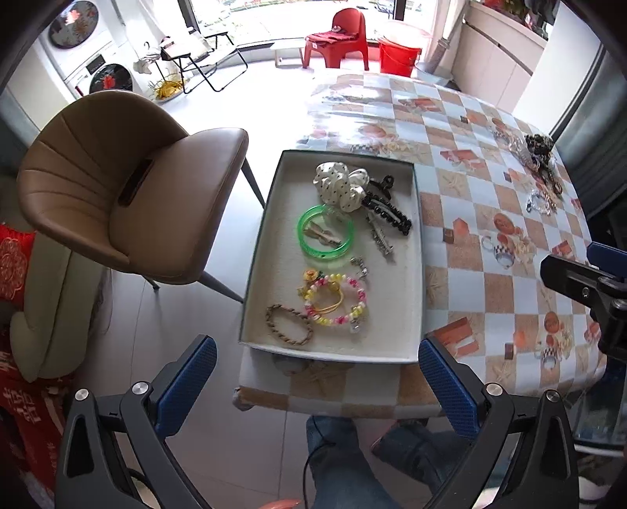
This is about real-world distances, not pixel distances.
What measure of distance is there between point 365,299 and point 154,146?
793mm

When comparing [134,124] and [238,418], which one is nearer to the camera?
[134,124]

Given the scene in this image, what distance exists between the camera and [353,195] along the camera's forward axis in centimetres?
31.4

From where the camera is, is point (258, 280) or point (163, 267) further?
point (163, 267)

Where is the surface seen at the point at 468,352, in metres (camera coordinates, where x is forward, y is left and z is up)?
(0.268, -0.209, -0.117)

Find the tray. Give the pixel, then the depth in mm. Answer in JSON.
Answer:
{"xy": [417, 274], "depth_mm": 297}

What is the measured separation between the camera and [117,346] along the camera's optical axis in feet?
2.76

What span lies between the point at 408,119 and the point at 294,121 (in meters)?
1.01

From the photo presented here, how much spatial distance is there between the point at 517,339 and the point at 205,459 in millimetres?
1116

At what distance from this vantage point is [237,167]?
58.3 cm

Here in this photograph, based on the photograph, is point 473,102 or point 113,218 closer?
point 473,102

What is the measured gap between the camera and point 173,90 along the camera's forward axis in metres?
1.49

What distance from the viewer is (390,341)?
28.1 cm

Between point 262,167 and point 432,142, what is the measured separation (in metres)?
0.90

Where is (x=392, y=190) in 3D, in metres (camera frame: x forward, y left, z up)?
(0.352, -0.118, 0.120)

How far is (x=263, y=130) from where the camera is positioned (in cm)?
119.7

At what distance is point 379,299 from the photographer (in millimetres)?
298

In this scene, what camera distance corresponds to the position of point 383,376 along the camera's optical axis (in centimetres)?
26.6
